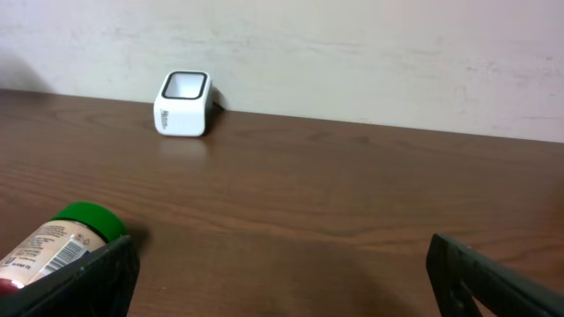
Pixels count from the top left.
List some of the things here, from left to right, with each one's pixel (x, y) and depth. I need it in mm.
1. bottle with green cap: [81, 228], 232 mm
2. white cube device: [183, 104], 481 mm

